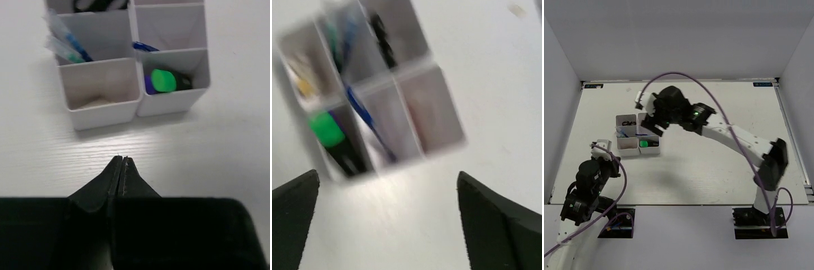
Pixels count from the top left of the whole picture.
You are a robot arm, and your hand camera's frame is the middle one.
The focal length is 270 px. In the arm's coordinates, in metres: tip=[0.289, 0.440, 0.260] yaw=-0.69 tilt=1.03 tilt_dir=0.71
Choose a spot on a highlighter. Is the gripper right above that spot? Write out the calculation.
Highlighter: pixel (324, 129)
Where the gripper would land: (348, 177)
Gap right in the image ≈ -0.033 m
Gap up in the image ≈ 0.052 m
Image right, in the arm's axes = (cos(yaw), sin(yaw)) = (cos(-0.69), sin(-0.69)) = (0.771, -0.637)
Image up, in the arm's axes = (-sin(yaw), cos(yaw)) = (0.637, 0.771)
Move = gap right * image right + gap up * image up = -0.033 * (0.771, -0.637) + 0.052 * (0.637, 0.771) = (0.008, 0.061) m
Goal = tip + move = (0.289, 0.440) + (0.008, 0.061) = (0.297, 0.501) m
Distance to move = sqrt(0.008^2 + 0.061^2) = 0.062 m
Lined up (within 0.02 m)? 0.062 >= 0.02, so no
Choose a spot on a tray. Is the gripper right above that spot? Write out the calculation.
Tray: pixel (436, 115)
Where the gripper would land: (348, 177)
Gap right in the image ≈ 0.098 m
Gap up in the image ≈ 0.077 m
Image right, in the arm's axes = (cos(yaw), sin(yaw)) = (cos(-0.69), sin(-0.69)) = (0.771, -0.637)
Image up, in the arm's axes = (-sin(yaw), cos(yaw)) = (0.637, 0.771)
Move = gap right * image right + gap up * image up = 0.098 * (0.771, -0.637) + 0.077 * (0.637, 0.771) = (0.125, -0.003) m
Goal = tip + move = (0.289, 0.440) + (0.125, -0.003) = (0.414, 0.437) m
Distance to move = sqrt(0.125^2 + (-0.003)^2) = 0.125 m
Lined up (within 0.02 m)? 0.125 >= 0.02, so no
